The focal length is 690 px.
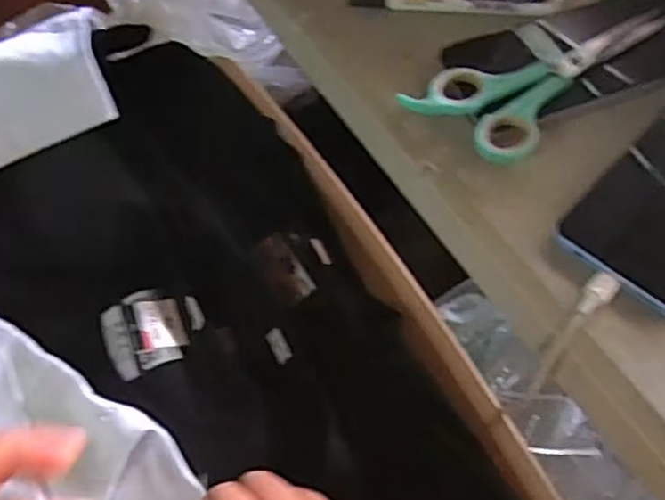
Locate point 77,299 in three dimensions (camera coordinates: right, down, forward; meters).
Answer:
(-0.160, 0.031, 0.437)

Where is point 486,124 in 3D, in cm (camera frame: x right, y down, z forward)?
(8.8, -7.2, 39.1)

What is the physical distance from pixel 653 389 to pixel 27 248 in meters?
0.375

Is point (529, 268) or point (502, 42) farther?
point (502, 42)

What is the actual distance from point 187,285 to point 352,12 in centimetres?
21.4

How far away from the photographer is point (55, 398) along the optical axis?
1.333ft

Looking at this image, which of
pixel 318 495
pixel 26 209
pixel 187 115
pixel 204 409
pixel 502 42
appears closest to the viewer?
pixel 318 495

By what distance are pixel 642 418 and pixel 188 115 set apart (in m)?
0.354

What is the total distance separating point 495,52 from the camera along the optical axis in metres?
0.554

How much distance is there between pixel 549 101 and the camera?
401mm

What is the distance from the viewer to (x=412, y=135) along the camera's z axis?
0.409m

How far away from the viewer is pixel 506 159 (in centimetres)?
38.3

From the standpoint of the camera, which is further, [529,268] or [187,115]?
[187,115]

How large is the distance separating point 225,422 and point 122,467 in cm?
5.9

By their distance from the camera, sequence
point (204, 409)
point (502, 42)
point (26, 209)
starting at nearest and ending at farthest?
point (204, 409), point (26, 209), point (502, 42)

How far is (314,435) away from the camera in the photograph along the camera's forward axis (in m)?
0.367

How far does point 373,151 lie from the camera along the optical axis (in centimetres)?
43.6

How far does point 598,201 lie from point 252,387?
0.719ft

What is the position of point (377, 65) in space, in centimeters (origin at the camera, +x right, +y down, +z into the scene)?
(2.9, -11.9, 43.9)

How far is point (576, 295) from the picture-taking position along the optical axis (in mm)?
341

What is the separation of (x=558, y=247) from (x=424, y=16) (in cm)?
19.3

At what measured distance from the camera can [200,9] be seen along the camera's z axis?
3.254 feet

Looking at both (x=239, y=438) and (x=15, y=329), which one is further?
(x=15, y=329)
